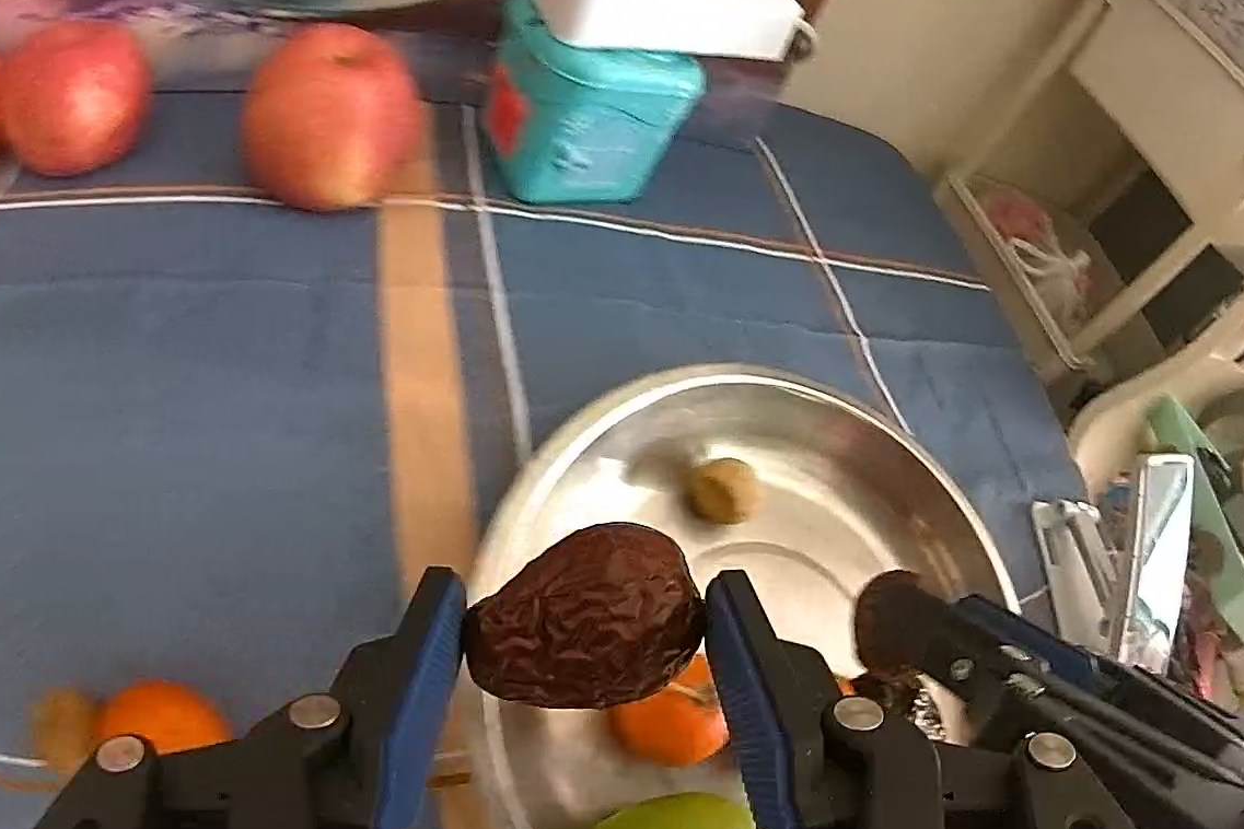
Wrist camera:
**Moving the steel bowl @ (876, 433) away from the photo's centre by pulling: which side is the puller on, left or right?**
right

**Suppose the steel bowl @ (876, 433) moved straight down the image without any sideways drift. Would it end up in the left half of the frame?**
no

**Seen by the camera, which item is not farther left, the wrinkled dark red date or the small brown fruit @ (64, 721)?**
the wrinkled dark red date

**Shove the wrinkled dark red date toward the small brown fruit @ (64, 721): does it go right or left in this picture?**
left

